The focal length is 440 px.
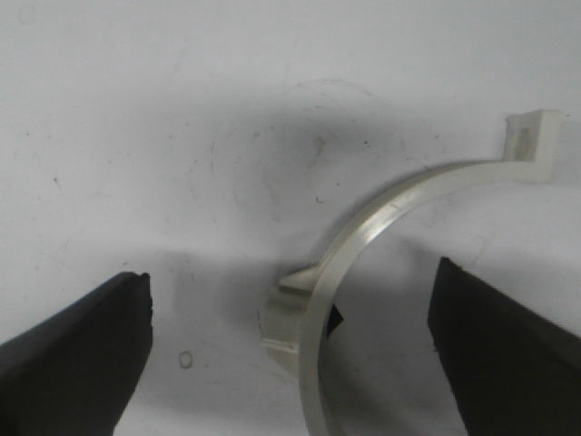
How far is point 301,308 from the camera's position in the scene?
13.8 cm

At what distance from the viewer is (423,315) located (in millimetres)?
149

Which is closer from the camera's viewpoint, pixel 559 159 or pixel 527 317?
pixel 527 317

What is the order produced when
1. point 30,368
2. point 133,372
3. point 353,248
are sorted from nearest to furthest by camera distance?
point 30,368
point 133,372
point 353,248

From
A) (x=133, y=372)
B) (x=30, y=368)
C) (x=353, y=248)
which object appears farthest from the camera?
(x=353, y=248)

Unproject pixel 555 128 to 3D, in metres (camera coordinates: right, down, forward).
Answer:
(0.080, -0.021, 0.136)

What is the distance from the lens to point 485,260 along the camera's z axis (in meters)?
0.148

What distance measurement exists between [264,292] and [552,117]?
0.344 feet

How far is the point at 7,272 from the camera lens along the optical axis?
0.152 m

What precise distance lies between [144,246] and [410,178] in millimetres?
92

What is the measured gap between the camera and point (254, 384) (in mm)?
151

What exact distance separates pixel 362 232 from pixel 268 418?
0.231 ft

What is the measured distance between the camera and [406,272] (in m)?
0.148

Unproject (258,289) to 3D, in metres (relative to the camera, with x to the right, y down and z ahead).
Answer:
(-0.011, 0.031, 0.150)

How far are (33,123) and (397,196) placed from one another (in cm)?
12.4

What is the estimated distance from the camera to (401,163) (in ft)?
0.483

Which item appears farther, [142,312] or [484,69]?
[484,69]

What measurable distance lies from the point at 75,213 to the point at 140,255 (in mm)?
26

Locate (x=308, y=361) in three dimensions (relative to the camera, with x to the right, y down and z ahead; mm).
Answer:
(5, 49, 134)

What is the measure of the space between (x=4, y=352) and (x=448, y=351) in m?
0.092

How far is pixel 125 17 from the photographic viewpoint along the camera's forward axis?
14.9cm

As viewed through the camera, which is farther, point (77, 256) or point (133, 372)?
point (77, 256)

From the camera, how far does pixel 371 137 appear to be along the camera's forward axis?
0.147 m
